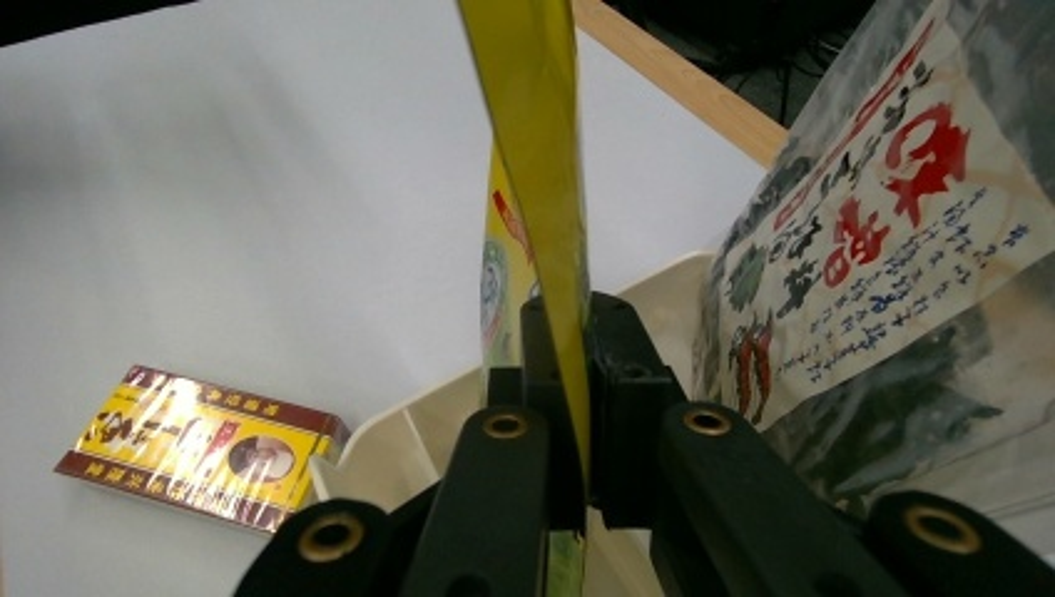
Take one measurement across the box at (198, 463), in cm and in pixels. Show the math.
Physical size: about 6.0 cm
Endpoints: (186, 509), (220, 387)
Size in the image = sqrt((220 - 186)^2 + (509 - 387)^2) = 127 px
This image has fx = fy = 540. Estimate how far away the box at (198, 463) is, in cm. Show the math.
Depth = focal length * physical size / size in the image = 540 * 6.0 / 127 = 25.5 cm
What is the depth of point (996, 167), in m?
0.11
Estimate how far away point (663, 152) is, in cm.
41.7
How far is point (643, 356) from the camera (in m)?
0.09
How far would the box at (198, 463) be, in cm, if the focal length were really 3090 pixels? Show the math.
Depth = focal length * physical size / size in the image = 3090 * 6.0 / 127 = 146.0 cm
